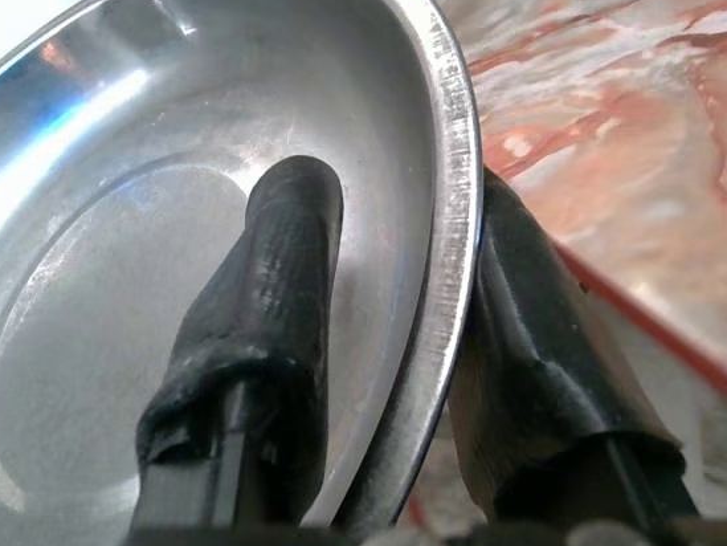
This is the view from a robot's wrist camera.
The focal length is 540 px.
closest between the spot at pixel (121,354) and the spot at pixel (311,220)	The spot at pixel (311,220)
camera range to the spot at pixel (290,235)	69 mm
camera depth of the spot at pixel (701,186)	184 mm
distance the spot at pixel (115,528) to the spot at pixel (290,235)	83 mm
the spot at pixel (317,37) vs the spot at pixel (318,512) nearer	The spot at pixel (318,512)
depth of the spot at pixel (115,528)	112 mm
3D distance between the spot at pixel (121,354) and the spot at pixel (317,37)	92 mm
